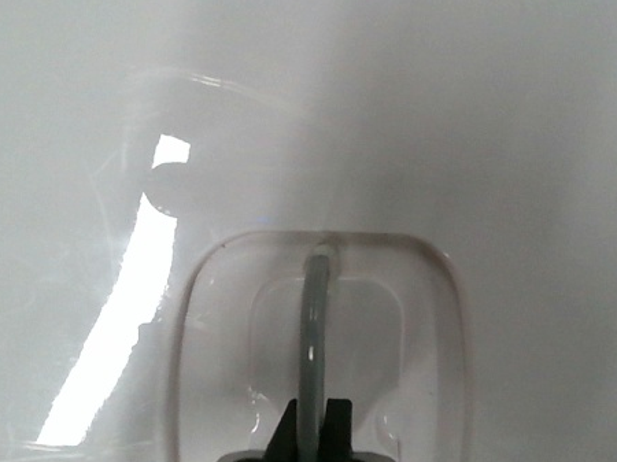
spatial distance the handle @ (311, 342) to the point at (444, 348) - 6.0 cm
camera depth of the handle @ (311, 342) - 15.1 cm
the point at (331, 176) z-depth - 17.5 cm
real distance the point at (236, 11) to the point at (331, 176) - 5.8 cm
